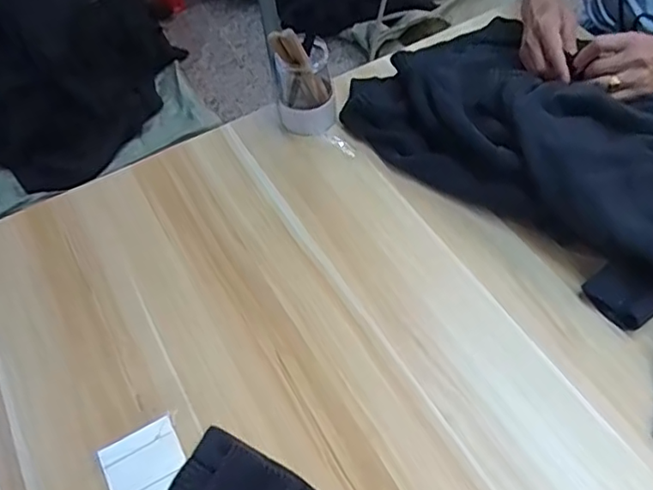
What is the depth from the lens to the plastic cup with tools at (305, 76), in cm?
84.5
